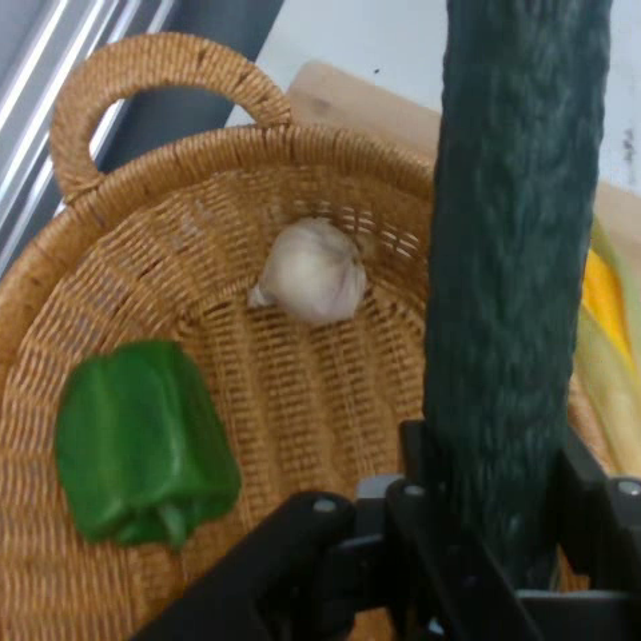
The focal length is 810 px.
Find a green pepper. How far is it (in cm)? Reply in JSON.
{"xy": [147, 470], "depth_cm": 32.4}
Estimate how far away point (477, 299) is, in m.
0.14
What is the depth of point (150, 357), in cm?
34.4
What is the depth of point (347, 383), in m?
0.38
